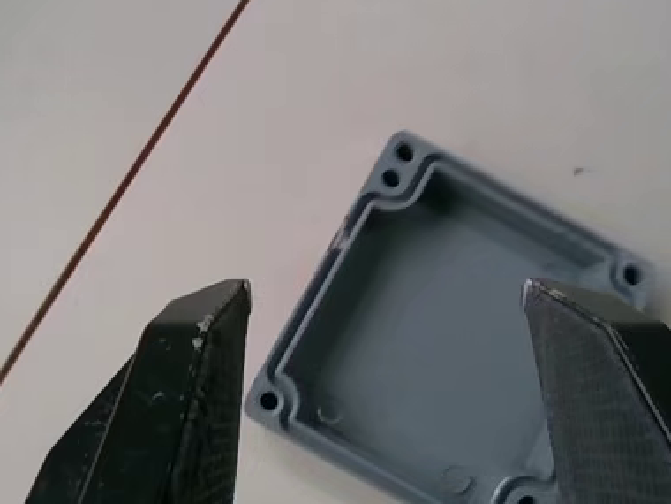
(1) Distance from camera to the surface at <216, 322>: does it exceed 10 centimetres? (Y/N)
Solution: N
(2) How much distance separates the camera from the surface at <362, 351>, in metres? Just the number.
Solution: 0.178
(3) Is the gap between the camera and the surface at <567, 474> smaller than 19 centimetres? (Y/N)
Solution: Y
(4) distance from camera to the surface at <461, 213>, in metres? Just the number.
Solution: 0.185
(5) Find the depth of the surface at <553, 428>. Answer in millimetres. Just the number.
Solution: 95
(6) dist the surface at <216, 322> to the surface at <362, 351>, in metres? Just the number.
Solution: 0.105
